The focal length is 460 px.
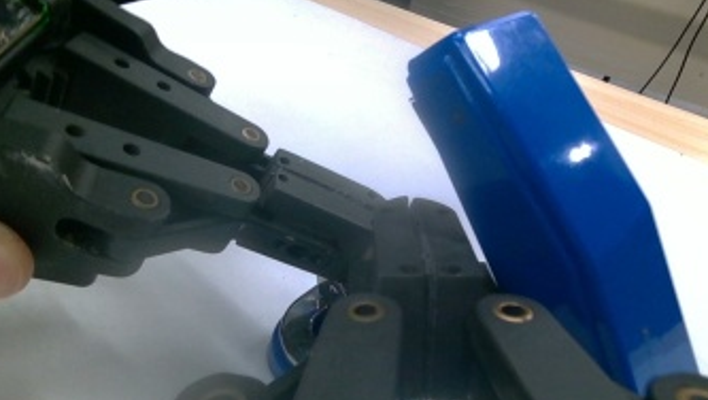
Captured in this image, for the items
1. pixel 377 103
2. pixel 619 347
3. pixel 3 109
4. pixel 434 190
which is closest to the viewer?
pixel 619 347

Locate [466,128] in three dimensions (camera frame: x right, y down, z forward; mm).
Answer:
(19, -12, 77)

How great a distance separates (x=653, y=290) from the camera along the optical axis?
0.240ft

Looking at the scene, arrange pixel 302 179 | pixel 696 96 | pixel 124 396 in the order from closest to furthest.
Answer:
pixel 302 179
pixel 124 396
pixel 696 96

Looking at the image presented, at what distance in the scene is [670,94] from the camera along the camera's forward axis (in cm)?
116.7

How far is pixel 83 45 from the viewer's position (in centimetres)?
10.7

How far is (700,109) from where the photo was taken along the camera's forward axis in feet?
3.756

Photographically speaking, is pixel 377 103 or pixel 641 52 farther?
pixel 641 52

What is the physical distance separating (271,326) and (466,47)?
0.376 ft

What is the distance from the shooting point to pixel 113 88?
10.9 cm

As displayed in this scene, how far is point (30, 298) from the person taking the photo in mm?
162

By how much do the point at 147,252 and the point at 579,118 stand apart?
0.282 feet

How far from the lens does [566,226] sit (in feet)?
0.228

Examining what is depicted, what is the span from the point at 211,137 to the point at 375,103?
0.543ft

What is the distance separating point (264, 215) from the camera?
0.367ft

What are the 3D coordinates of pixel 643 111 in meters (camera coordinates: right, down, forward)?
(0.199, -0.061, 0.311)

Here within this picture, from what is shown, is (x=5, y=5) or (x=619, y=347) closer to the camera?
(x=619, y=347)

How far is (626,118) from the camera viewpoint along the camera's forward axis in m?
0.304

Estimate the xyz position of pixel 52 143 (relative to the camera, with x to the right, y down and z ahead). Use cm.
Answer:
(-5.2, -1.0, 8.0)

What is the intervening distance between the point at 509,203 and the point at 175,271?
137 millimetres

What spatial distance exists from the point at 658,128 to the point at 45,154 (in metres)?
0.334

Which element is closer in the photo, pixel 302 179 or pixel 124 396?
pixel 302 179

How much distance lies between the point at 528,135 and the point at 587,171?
1.2 cm
